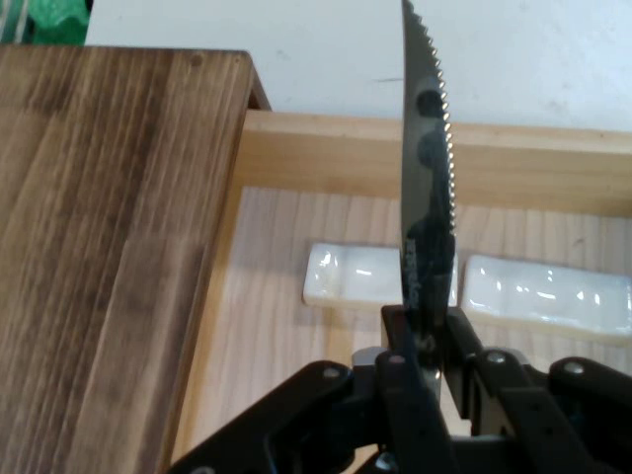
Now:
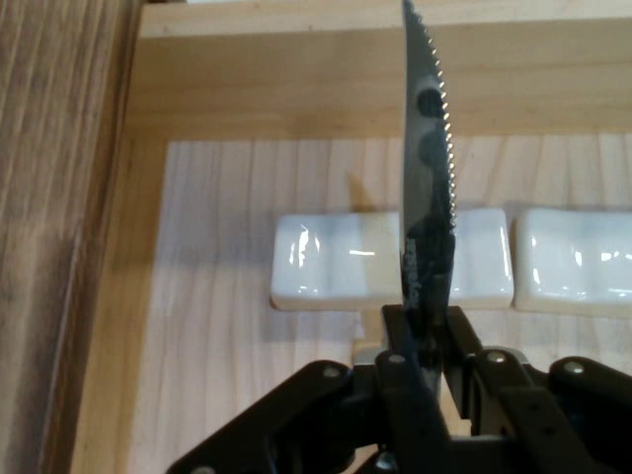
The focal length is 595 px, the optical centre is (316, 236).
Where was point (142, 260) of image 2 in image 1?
[218, 263]
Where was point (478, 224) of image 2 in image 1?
hidden
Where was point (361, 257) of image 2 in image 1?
[364, 275]
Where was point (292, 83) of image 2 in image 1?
[331, 161]
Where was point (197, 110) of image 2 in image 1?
[266, 170]
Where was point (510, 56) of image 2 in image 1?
[464, 161]
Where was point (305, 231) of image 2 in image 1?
[328, 254]
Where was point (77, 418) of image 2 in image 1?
[196, 345]
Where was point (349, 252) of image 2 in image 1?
[356, 271]
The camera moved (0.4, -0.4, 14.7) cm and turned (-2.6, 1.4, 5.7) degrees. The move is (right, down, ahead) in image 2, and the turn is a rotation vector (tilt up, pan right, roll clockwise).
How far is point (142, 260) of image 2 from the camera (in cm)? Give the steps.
Match in image 1: (218, 263)
Lens distortion: small
Corrected for the turn = (218, 263) rotated by (2.6, -1.4, -5.7) degrees = (205, 246)
Disparity in x = 205 - 142 = 63 px
Pixels from centre = 205 - 316 = -111 px
Depth = (focal length · move right - pixels from centre · move ahead) / disparity = (595 · 0.4 - (-111) · 14.7) / 63 = (238 - (-1631.7)) / 63 = 1869.7 / 63 = 29.7 cm
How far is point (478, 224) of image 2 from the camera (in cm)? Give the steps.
Match in image 1: hidden, so can't triangulate
Depth ≈ 26.5 cm
